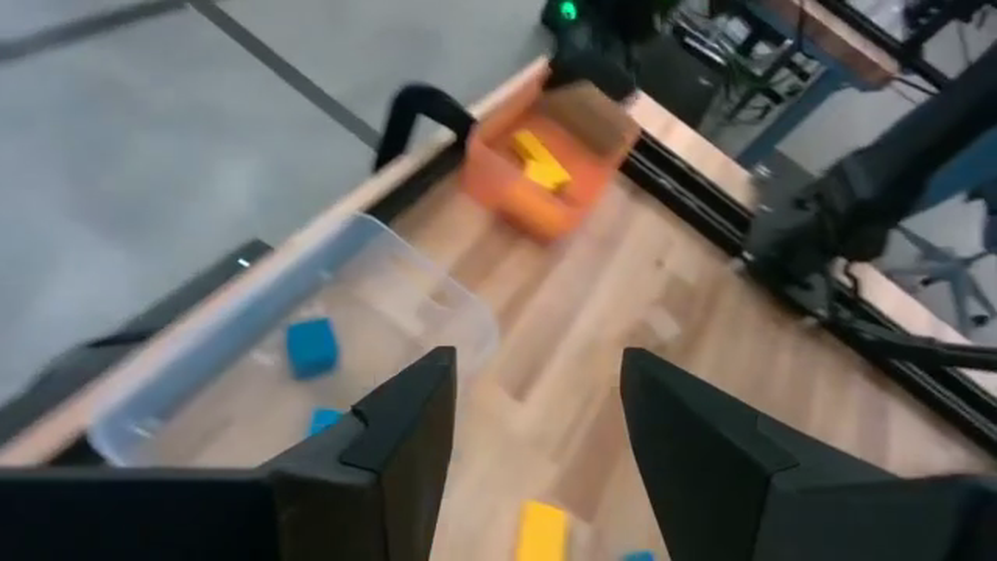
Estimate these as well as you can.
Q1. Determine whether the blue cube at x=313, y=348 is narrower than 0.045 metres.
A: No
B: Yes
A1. B

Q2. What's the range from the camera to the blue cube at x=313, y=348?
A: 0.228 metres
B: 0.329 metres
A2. B

